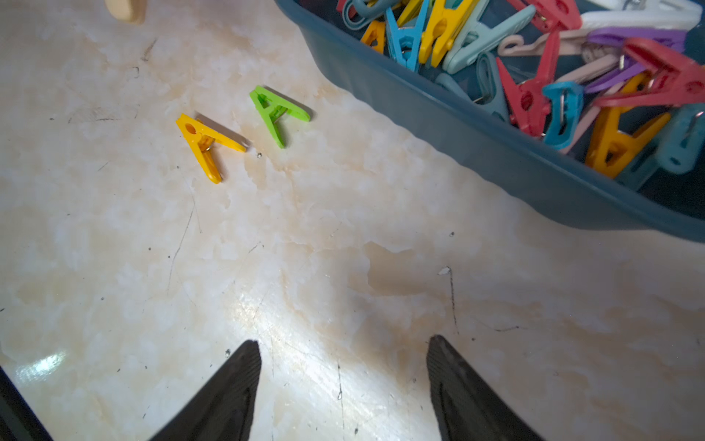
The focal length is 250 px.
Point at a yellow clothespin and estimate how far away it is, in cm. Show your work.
Pixel: (446, 20)
Opposite edges: (428, 20), (456, 36)
Apparent size = √((456 - 428)² + (36 - 20)²) = 32 px
Actual size ≈ 1.9 cm
Distance = focal length · actual size / apparent size = 250 · 1.9 / 32 = 14.8 cm
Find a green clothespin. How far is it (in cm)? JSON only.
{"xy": [273, 106], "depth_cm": 17.3}
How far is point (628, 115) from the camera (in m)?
0.140
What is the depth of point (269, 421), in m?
0.149
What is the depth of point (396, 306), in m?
0.149
